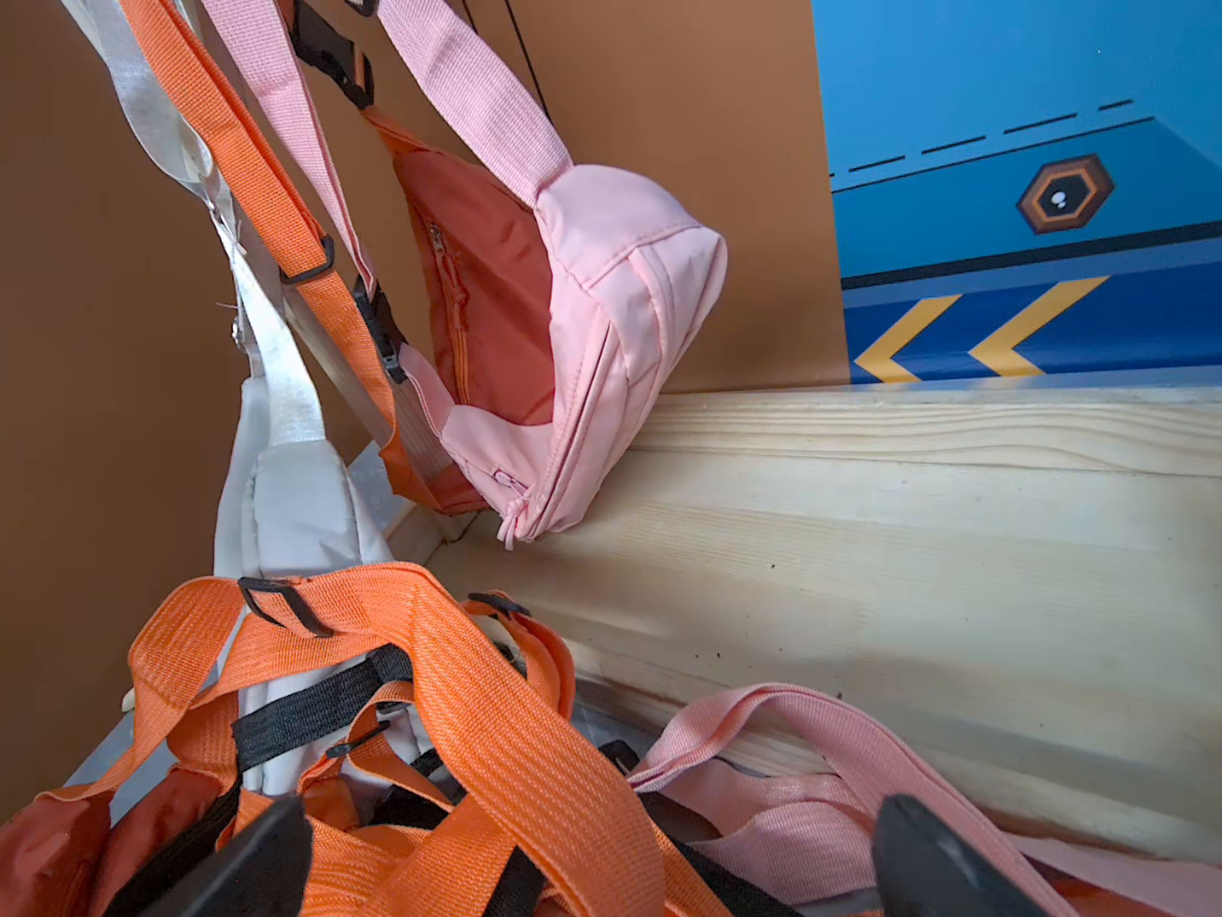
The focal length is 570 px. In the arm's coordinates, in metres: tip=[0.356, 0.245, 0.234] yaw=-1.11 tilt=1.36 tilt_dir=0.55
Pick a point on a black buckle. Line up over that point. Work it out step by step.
Black buckle: at (254, 585)
Going straight down, the gripper lands: below the picture
Error right in the picture ≈ -0.178 m
Error up in the picture ≈ 0.135 m
Picture right, in the arm's axes = (cos(yaw), sin(yaw)) = (cos(-1.11), sin(-1.11)) = (0.445, -0.896)
Picture up, in the arm's axes = (-sin(yaw), cos(yaw)) = (0.896, 0.445)
Move = error right × picture right + error up × picture up = -0.178 × (0.445, -0.896) + 0.135 × (0.896, 0.445) = (0.042, 0.220) m
Target = tip + move = (0.356, 0.245) + (0.042, 0.220) = (0.398, 0.465) m
Distance to move = √(0.042² + 0.220²) = 0.224 m
Lined up before the move (within 0.02 m)? 0.224 ≥ 0.02, so no
